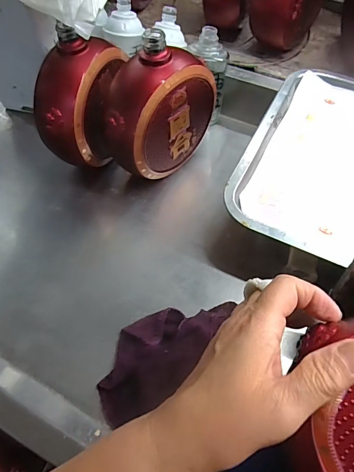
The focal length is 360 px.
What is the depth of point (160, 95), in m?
0.365
